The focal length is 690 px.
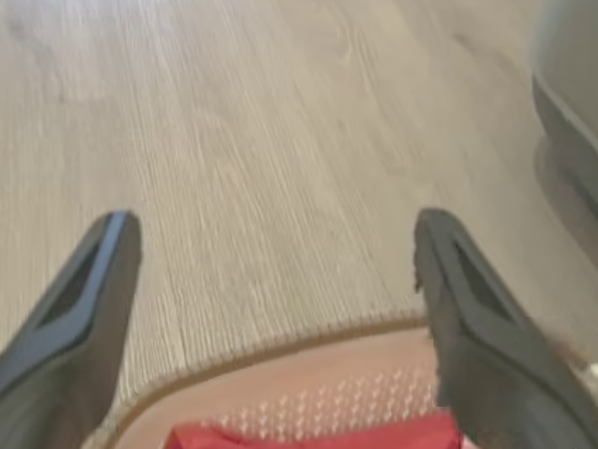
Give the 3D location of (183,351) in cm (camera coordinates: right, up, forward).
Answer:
(-9.4, -10.1, 56.8)

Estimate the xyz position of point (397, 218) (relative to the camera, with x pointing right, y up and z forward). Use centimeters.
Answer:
(9.4, 0.7, 67.1)

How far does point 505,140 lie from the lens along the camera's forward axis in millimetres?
754

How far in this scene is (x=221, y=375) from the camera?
402mm

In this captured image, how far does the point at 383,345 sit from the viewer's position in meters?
0.430

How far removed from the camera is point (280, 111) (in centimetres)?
76.3

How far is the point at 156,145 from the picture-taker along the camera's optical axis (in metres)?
0.715

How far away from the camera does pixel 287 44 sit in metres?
0.844

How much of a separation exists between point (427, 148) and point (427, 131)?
2.8 cm

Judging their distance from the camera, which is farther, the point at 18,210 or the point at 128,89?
the point at 128,89

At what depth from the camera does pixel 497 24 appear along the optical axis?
90.0 centimetres

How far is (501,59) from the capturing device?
850 millimetres

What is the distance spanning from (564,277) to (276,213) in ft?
0.899

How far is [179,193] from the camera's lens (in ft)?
2.220

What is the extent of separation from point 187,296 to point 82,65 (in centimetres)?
35.2

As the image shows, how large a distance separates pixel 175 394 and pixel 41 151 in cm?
40.0

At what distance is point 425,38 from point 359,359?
55.5cm

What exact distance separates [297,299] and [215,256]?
0.085 meters

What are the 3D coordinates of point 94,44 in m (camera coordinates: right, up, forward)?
(-0.251, 0.221, 0.821)

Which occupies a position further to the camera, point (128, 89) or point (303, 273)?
point (128, 89)
